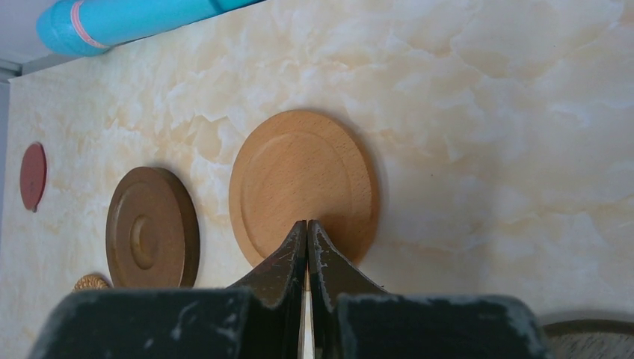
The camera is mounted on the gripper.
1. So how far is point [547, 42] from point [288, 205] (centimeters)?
~12.3 centimeters
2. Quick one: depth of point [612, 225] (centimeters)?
~9.9 centimeters
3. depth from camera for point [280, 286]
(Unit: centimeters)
~7.6 centimeters
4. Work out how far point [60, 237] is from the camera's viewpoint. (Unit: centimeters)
~34.7 centimeters
